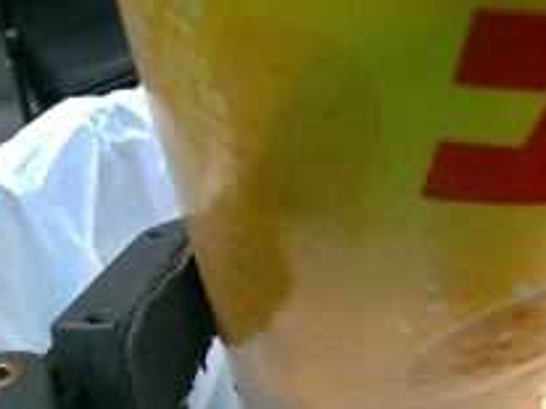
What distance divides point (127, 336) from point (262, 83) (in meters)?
0.041

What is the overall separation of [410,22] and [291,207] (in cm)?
2.0

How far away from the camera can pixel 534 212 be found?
0.044m

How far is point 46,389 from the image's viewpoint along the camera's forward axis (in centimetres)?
6.5

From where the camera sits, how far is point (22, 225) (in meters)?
0.256

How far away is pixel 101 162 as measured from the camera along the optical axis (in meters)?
0.280

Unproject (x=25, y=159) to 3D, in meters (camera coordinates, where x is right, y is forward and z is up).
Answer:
(-0.104, 0.260, 0.019)

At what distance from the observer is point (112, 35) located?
1223 mm

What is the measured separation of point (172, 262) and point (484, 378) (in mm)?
46

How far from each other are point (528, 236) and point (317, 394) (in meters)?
0.037

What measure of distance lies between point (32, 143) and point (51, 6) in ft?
3.793

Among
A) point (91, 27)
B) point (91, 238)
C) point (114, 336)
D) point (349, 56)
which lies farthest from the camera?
point (91, 27)

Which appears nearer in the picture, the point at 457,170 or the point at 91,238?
the point at 457,170

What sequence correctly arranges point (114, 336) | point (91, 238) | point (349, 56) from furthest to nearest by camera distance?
point (91, 238) > point (114, 336) > point (349, 56)

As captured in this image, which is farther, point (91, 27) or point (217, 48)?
point (91, 27)

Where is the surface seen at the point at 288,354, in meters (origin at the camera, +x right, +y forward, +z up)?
(0.002, 0.068, -0.018)

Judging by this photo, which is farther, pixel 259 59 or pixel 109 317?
pixel 109 317

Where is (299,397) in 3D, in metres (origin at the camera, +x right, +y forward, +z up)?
(0.004, 0.075, -0.025)

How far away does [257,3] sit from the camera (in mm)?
39

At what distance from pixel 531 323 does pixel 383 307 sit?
1.6cm

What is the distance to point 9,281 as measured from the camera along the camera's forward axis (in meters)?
0.251

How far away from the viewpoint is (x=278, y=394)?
7.8 cm

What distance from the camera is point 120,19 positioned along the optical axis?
1.257 metres
